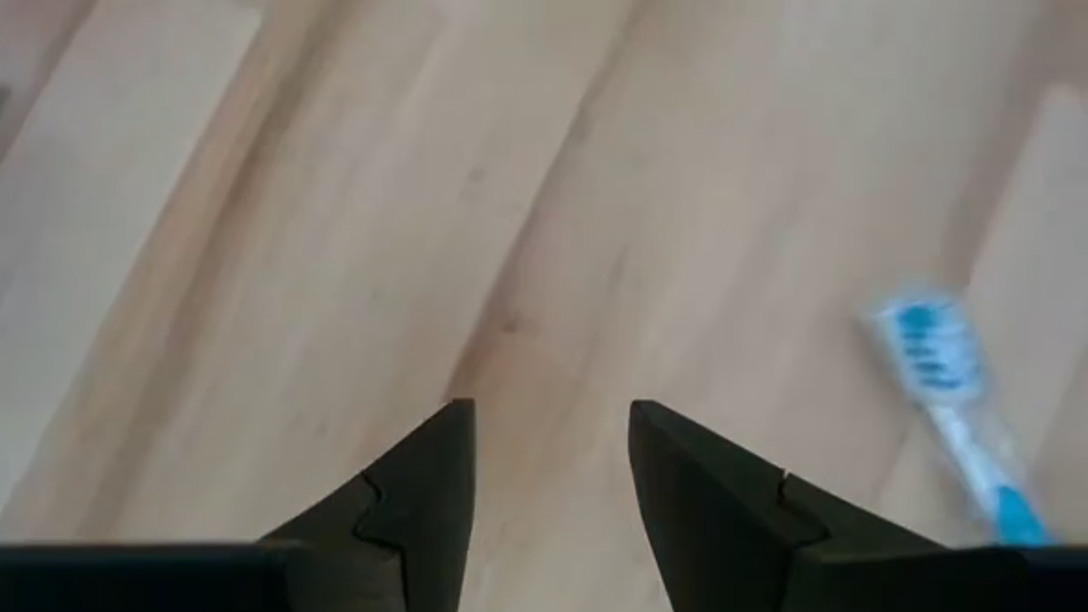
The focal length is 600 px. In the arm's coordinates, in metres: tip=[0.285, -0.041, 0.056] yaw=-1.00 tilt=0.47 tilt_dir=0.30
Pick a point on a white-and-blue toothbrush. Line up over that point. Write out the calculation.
White-and-blue toothbrush: pixel (922, 322)
Where the gripper would land: (507, 414)
Offset right in the image ~ 0.121 m
Offset up in the image ~ 0.026 m
Image right, in the arm's axes = (cos(yaw), sin(yaw)) = (cos(-1.00), sin(-1.00)) = (0.540, -0.841)
Image up, in the arm's axes = (-sin(yaw), cos(yaw)) = (0.841, 0.540)
Move = offset right * image right + offset up * image up = 0.121 * (0.540, -0.841) + 0.026 * (0.841, 0.540) = (0.087, -0.088) m
New position = tip + move = (0.285, -0.041) + (0.087, -0.088) = (0.372, -0.129) m
Length of the move = sqrt(0.087**2 + (-0.088)**2) = 0.124 m
Lined up before the move (within 0.02 m)? 0.124 >= 0.02, so no
